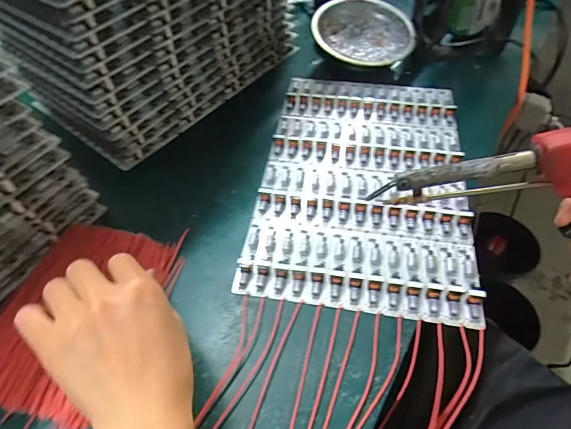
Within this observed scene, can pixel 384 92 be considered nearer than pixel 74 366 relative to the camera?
No

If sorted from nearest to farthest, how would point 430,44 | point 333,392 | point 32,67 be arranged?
point 333,392, point 32,67, point 430,44

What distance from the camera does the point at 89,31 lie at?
311mm

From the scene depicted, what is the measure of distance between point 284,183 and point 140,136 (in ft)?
0.54

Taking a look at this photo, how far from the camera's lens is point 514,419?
358 mm

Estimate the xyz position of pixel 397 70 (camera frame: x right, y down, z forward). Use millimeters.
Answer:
(133, -170, 444)

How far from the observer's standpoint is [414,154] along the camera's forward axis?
0.37 m

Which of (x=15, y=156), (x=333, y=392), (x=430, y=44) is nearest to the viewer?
(x=333, y=392)

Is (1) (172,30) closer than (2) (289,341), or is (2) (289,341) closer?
(2) (289,341)

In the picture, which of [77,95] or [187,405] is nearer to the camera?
[187,405]

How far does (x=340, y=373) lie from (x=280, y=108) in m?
0.30

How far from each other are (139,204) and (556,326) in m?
1.09

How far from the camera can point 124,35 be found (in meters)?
0.34

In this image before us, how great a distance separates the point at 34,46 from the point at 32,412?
0.32 metres

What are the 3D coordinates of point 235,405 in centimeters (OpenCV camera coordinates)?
(-3.4, 12.9, 25.5)

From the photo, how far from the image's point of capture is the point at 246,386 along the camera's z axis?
26.1 cm

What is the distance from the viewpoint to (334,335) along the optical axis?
0.28m

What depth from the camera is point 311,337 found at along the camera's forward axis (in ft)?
0.92

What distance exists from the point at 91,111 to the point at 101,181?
7.3 cm

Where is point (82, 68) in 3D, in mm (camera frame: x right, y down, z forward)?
(-176, -126, 325)

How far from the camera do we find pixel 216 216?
35.7 centimetres

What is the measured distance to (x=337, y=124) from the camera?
1.364 ft

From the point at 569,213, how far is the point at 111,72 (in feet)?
1.27
